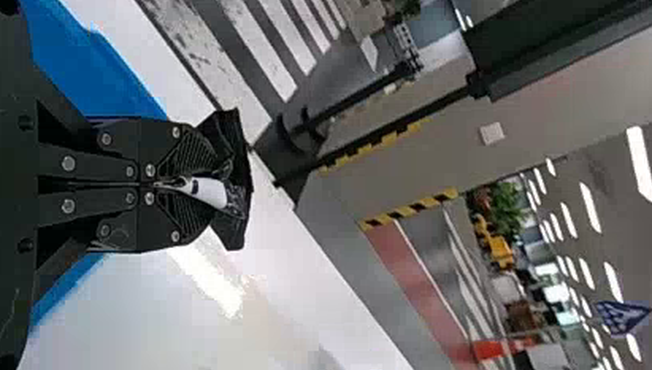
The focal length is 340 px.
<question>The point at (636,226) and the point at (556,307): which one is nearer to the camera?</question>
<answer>point at (636,226)</answer>
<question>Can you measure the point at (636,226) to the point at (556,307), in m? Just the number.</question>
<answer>4.50</answer>
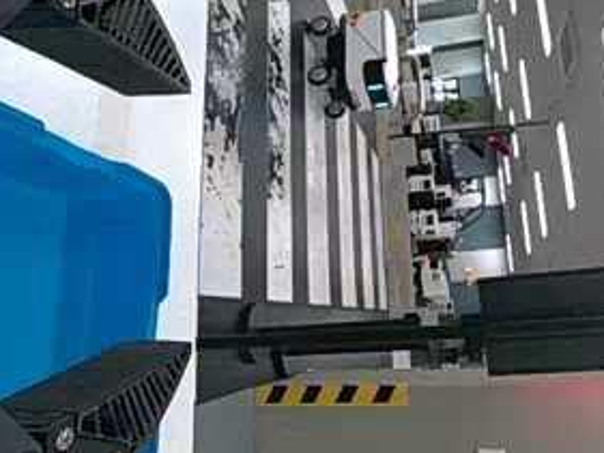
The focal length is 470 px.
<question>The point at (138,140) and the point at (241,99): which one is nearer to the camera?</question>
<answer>point at (138,140)</answer>
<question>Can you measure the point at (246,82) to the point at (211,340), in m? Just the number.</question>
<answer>1.56</answer>
